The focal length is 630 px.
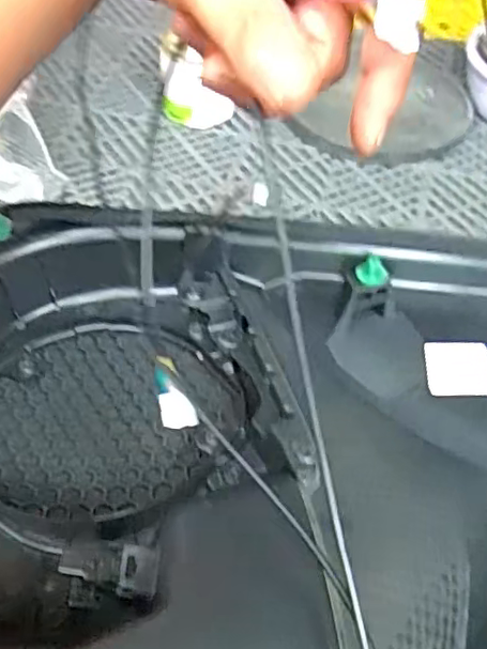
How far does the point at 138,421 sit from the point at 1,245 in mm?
148

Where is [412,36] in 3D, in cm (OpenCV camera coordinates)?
(5.3, -8.7, 23.0)

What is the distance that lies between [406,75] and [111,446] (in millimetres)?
255

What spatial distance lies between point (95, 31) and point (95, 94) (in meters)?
0.20

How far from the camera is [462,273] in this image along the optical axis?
43.4cm

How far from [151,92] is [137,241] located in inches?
56.23

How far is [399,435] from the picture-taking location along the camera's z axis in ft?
1.17

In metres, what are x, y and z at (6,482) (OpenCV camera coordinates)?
(-0.142, 0.094, 0.361)

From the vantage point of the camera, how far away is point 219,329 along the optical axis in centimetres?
42.8

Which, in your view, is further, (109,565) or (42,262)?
(42,262)

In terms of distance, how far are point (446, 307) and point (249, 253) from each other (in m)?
0.13

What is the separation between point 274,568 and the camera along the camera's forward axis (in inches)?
9.97

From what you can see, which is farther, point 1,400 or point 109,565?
point 1,400

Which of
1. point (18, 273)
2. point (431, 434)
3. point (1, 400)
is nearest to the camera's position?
point (431, 434)

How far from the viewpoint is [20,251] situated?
1.429ft

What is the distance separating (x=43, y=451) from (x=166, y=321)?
126mm

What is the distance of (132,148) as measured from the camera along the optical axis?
1599 millimetres

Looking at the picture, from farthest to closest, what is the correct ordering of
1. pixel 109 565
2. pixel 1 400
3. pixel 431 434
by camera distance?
pixel 1 400 > pixel 431 434 > pixel 109 565

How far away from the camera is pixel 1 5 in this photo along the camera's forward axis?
0.30m

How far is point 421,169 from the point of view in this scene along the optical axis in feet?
5.18

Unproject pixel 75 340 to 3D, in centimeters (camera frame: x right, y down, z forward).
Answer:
(-11.6, 1.3, 43.8)

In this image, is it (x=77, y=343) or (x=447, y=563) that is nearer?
(x=447, y=563)

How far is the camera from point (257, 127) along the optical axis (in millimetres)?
1582
